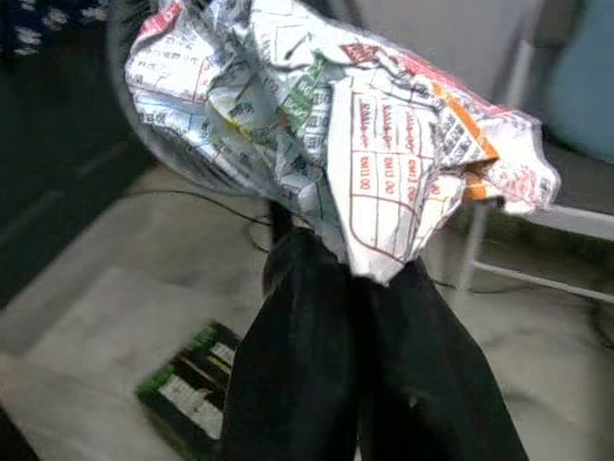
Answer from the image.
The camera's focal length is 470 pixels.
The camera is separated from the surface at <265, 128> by 8.5 cm.
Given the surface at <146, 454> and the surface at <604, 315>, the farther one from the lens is the surface at <604, 315>.
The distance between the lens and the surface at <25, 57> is 92.5 cm.
